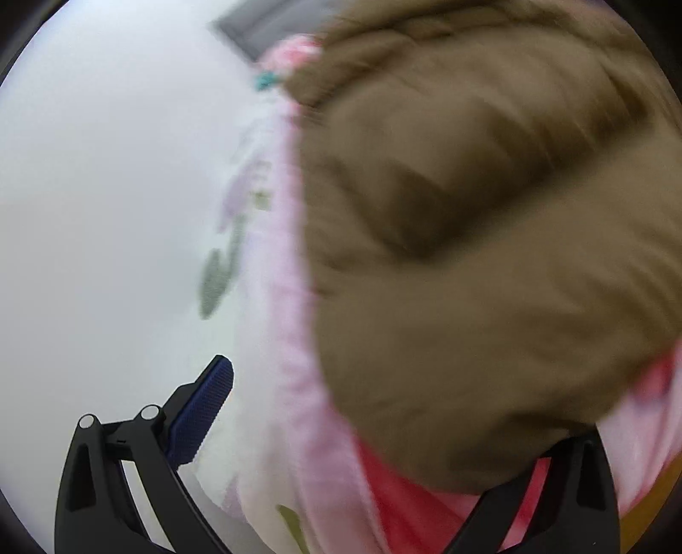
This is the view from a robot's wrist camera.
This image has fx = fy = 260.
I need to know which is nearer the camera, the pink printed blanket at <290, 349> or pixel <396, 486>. Pixel <396, 486>
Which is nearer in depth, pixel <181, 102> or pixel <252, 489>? Pixel <252, 489>
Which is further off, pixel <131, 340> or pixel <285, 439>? Pixel <131, 340>
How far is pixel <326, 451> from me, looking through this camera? 5.2 inches
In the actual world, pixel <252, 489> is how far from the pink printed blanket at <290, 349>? 4.8 inches
